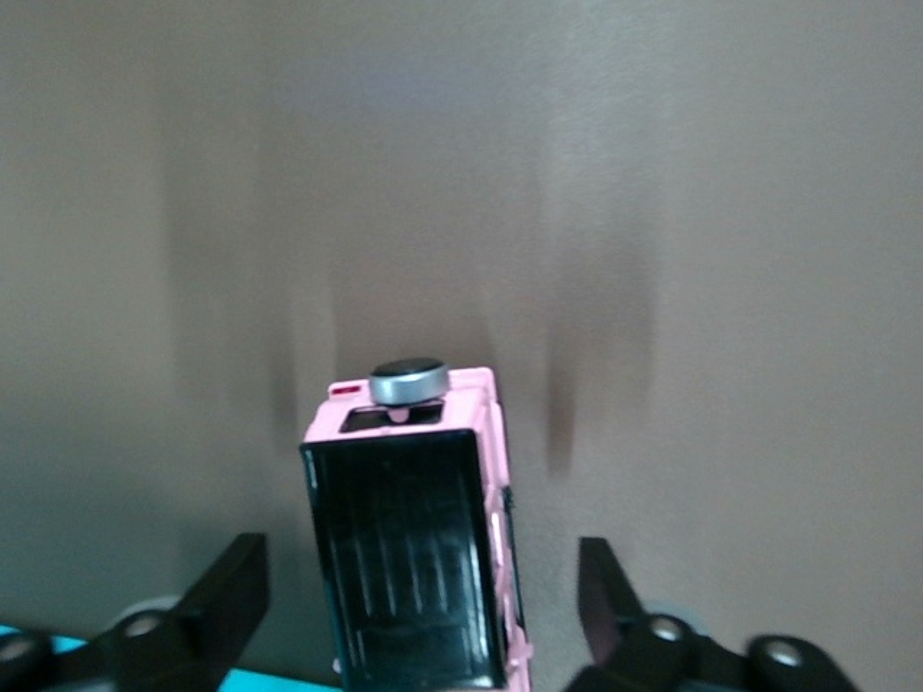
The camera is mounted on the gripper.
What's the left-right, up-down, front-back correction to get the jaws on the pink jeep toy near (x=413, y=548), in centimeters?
left: 0.2, up: 1.7, back: 3.3
